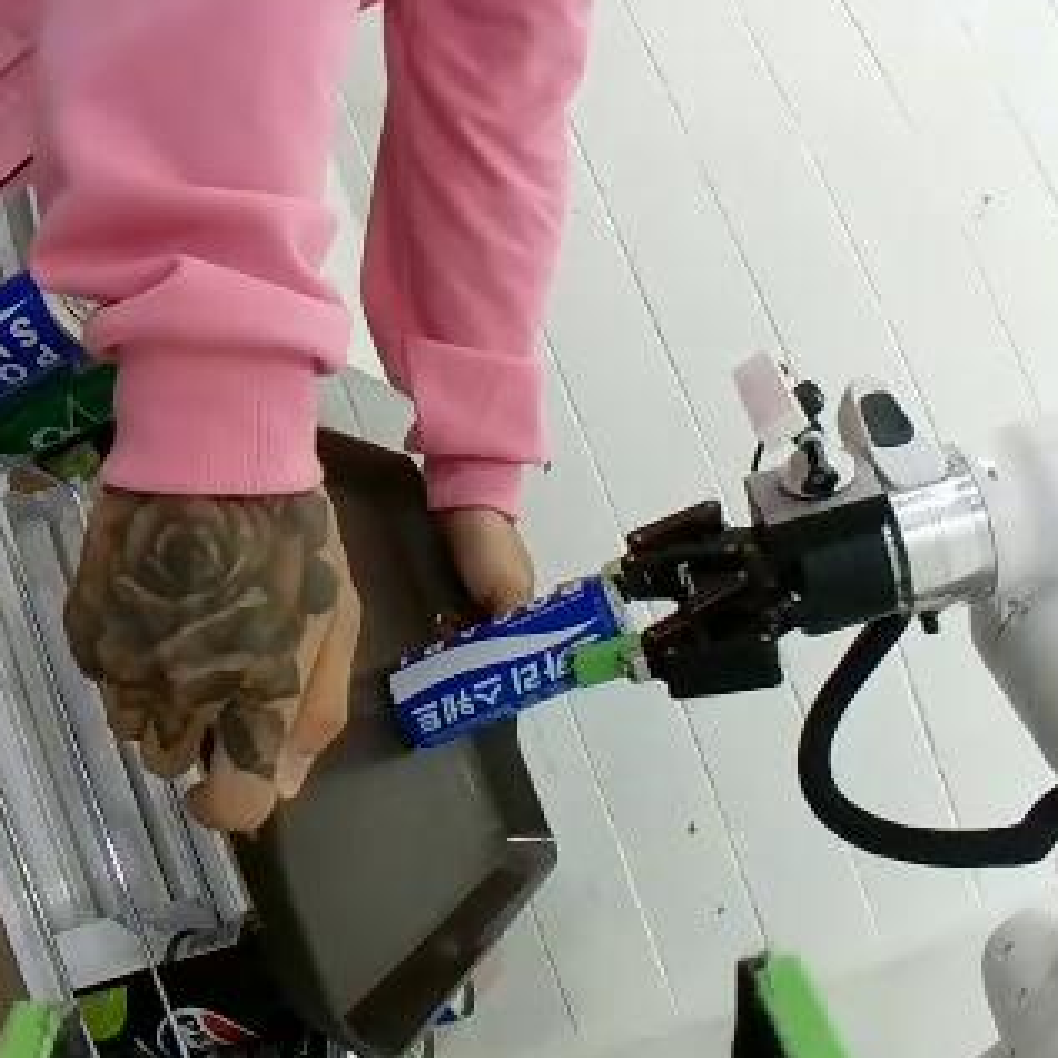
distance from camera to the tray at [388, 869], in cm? 63.3
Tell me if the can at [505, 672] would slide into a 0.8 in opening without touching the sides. nope
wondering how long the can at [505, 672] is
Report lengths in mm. 132
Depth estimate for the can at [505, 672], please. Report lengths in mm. 636
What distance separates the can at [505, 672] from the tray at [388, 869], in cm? 12.1
